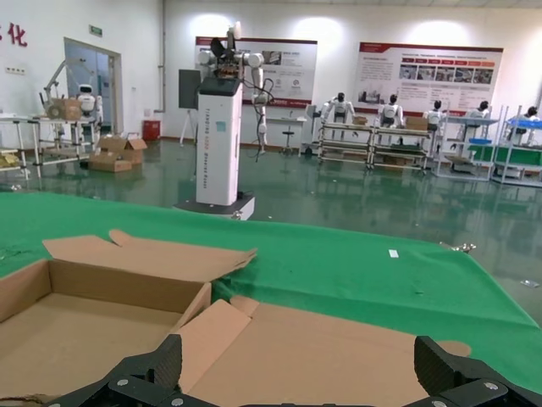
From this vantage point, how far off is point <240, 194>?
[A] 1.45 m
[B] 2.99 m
[B]
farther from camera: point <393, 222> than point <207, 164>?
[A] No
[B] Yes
[B]
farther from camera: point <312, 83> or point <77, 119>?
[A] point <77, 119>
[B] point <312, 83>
[B]
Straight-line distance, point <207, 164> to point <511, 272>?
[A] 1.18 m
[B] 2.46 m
[B]
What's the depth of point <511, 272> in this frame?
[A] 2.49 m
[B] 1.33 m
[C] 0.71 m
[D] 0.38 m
[A]
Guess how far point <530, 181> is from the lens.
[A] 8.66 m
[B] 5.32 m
[B]
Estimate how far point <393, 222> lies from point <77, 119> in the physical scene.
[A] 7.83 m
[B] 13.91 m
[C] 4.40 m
[C]
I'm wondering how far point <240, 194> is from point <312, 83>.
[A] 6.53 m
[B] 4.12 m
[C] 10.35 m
[B]
